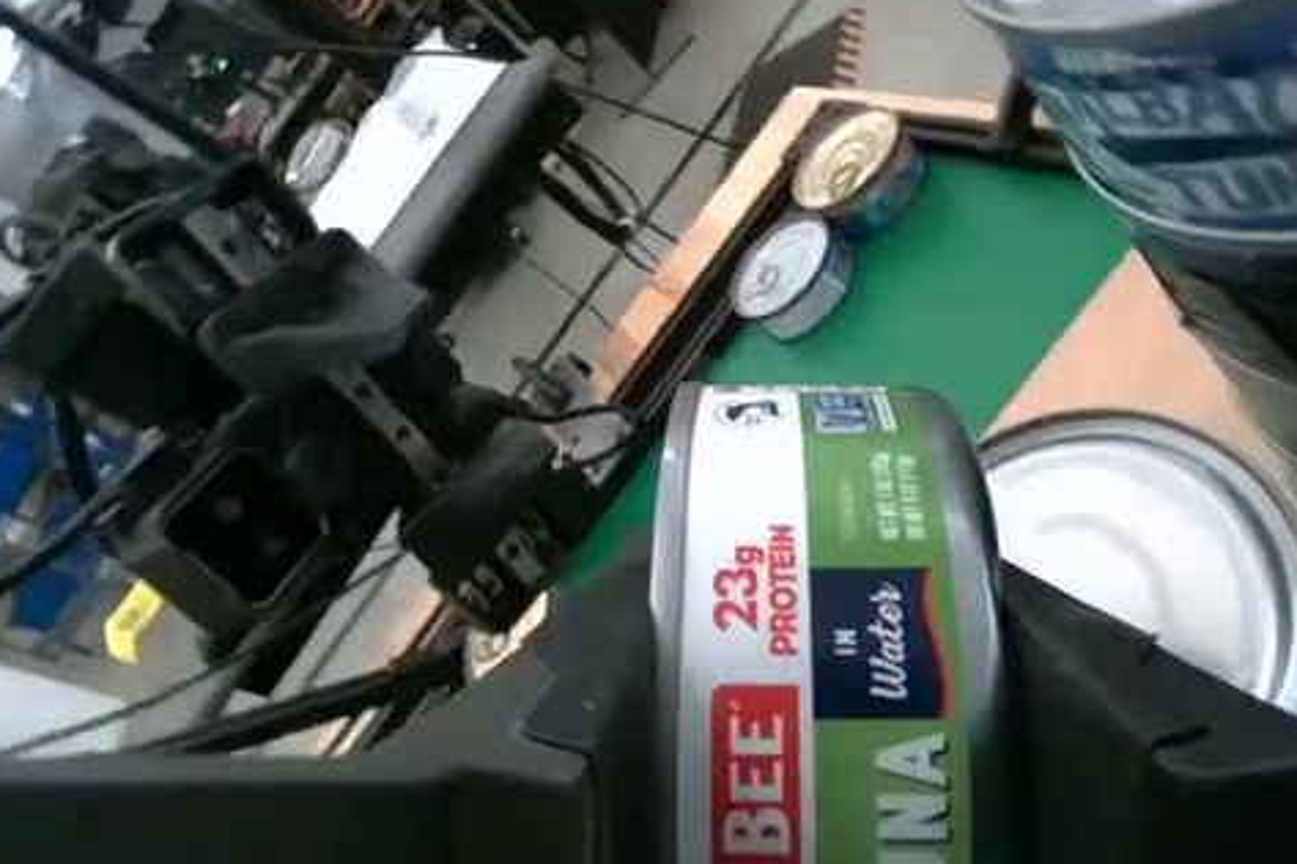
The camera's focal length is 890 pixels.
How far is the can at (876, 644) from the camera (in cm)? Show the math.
True span ~ 3.1 cm
Edge pixels: (662, 649), (1000, 642)
Span in pixels = sqrt((1000 - 662)**2 + (649 - 642)**2) = 338 px
Distance from the camera = focal length * true span / span in pixels = 890 * 3.1 / 338 = 8.2 cm
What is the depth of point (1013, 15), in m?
0.088
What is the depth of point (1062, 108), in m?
0.096
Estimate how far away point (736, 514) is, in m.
0.088
